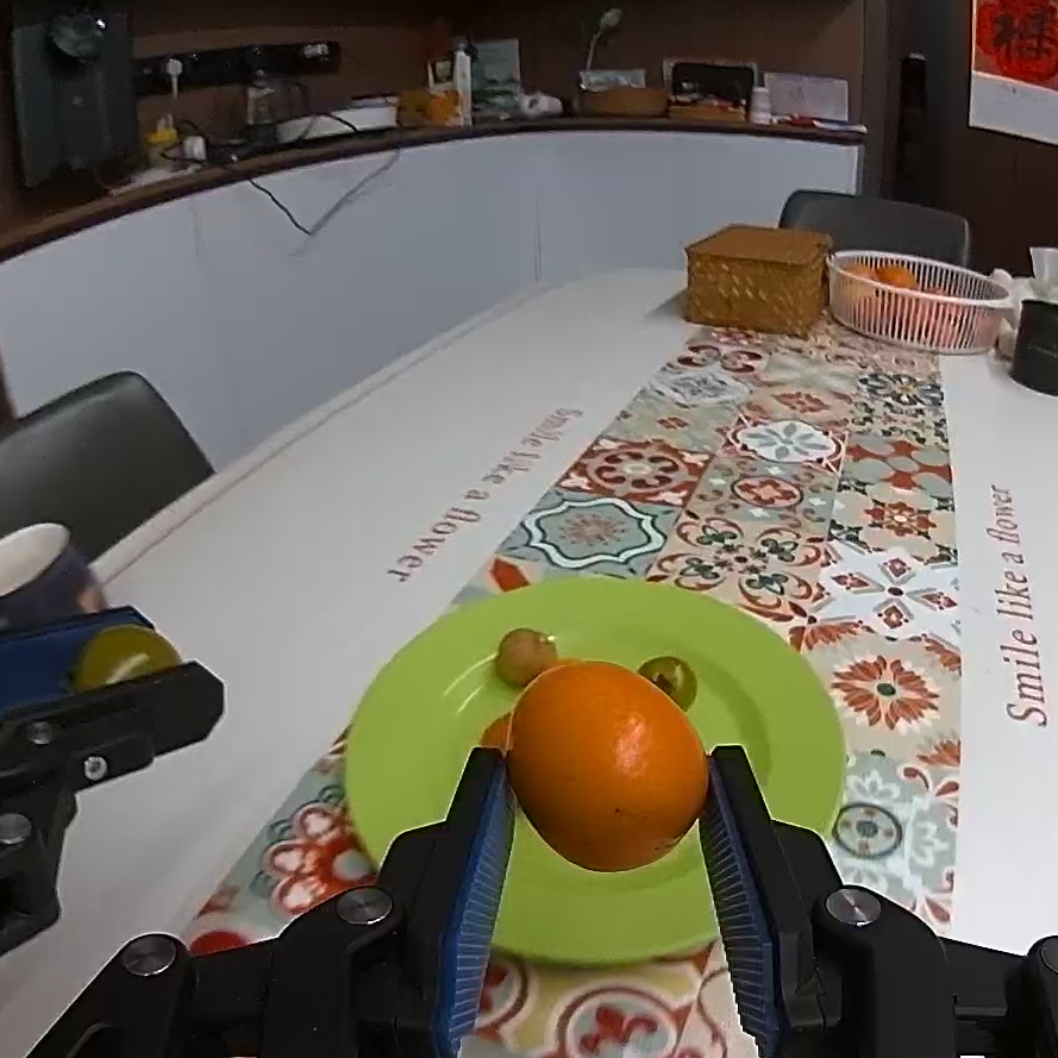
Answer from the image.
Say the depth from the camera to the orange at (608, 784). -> I'd say 3.8 inches.
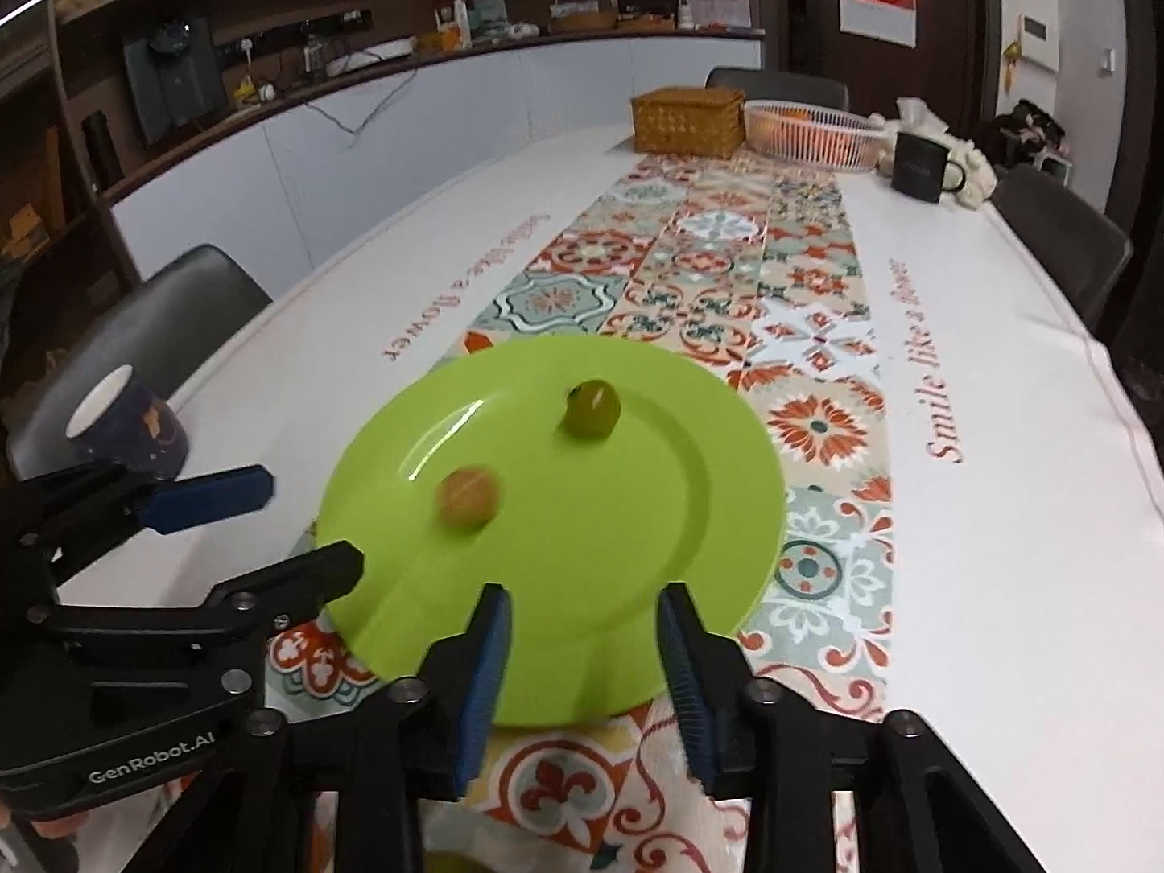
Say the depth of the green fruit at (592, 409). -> I'd say 9.5 inches.
